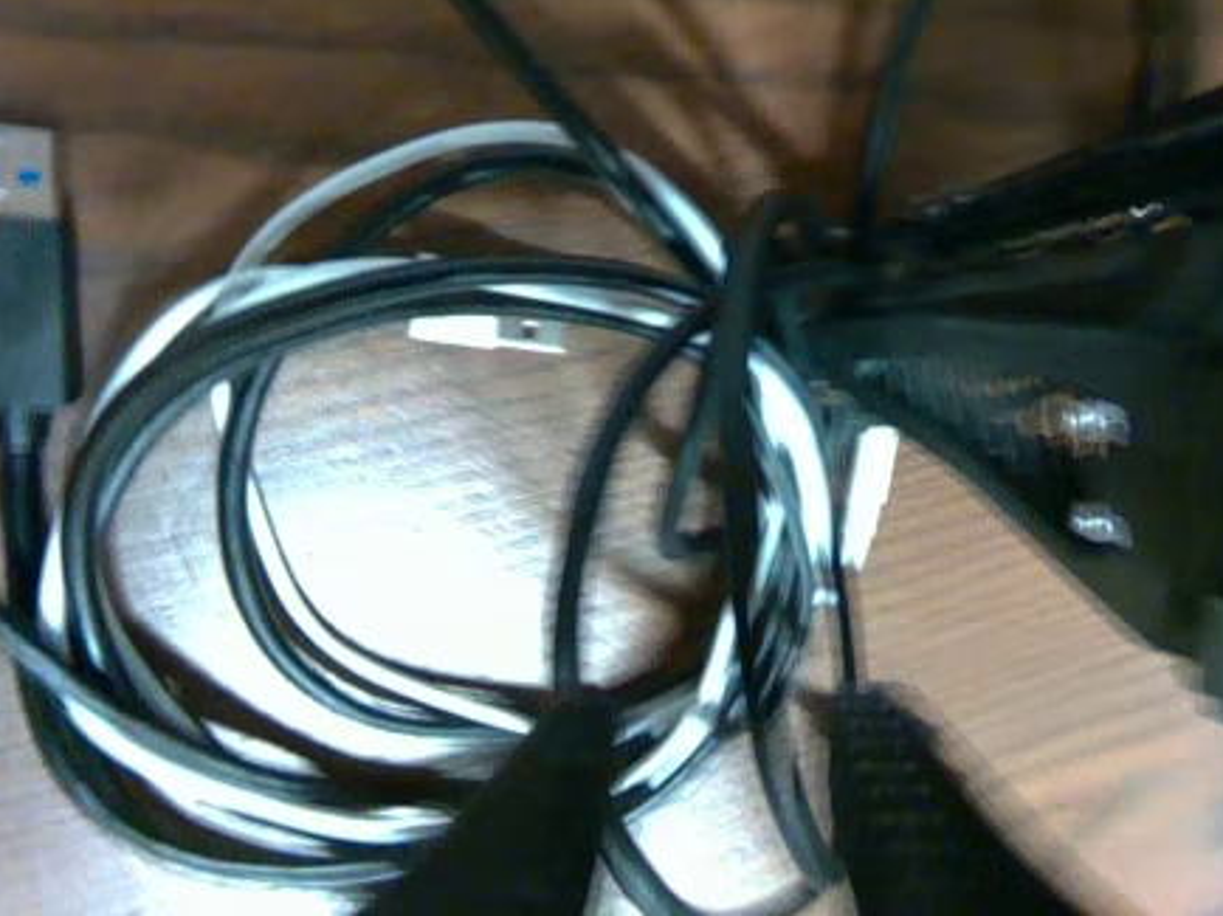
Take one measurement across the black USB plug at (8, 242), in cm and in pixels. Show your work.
Real span ≈ 4.1 cm
Edges: (3, 126), (17, 410)
Span in the image = √((17 - 3)² + (410 - 126)²) = 284 px
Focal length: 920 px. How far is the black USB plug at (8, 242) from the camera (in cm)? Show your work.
Depth = focal length · real span / span in the image = 920 · 4.1 / 284 = 13.3 cm
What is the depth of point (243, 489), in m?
0.148
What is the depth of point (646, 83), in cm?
16.1
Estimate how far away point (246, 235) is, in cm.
14.3
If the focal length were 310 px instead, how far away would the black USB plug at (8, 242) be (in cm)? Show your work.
Depth = focal length · real span / span in the image = 310 · 4.1 / 284 = 4.5 cm
